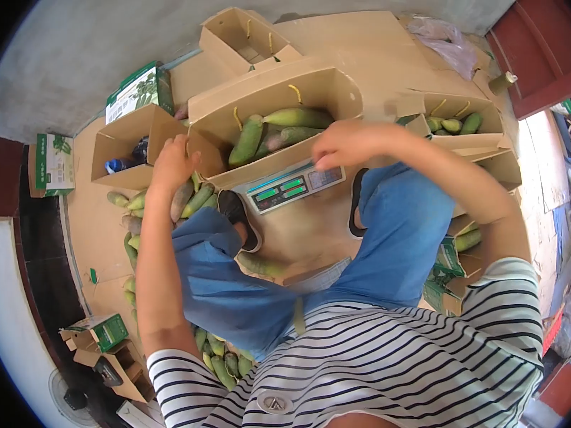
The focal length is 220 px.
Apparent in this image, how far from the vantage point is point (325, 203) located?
2.478 feet

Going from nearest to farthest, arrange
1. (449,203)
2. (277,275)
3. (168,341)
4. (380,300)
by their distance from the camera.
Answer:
(168,341), (449,203), (380,300), (277,275)

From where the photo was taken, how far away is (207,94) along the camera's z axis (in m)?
0.45

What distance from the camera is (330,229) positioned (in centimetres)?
76.4

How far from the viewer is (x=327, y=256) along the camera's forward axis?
767 millimetres

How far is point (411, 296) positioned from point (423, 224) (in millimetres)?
172

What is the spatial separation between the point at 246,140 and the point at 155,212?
333 mm

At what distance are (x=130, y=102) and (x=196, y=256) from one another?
862mm

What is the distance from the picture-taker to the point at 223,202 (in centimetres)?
74.7

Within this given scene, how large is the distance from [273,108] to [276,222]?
15.65 inches

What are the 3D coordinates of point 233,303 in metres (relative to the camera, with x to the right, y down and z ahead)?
(-0.092, 0.157, 0.356)

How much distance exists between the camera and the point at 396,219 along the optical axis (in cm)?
33.8

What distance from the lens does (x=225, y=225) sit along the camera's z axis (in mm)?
597

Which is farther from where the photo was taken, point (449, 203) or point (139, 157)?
point (139, 157)

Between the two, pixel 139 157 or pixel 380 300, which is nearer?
pixel 380 300

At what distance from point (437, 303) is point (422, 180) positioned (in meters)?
0.56

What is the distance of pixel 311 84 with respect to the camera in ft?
1.52

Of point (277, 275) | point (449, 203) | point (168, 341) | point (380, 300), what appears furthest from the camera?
point (277, 275)

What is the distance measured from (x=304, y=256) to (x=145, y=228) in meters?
0.58

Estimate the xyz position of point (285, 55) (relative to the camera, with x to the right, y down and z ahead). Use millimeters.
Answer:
(-9, -463, 523)

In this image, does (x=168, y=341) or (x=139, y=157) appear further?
(x=139, y=157)

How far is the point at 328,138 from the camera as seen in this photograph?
283 millimetres

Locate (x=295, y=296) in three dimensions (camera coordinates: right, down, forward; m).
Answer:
(0.021, 0.184, 0.466)
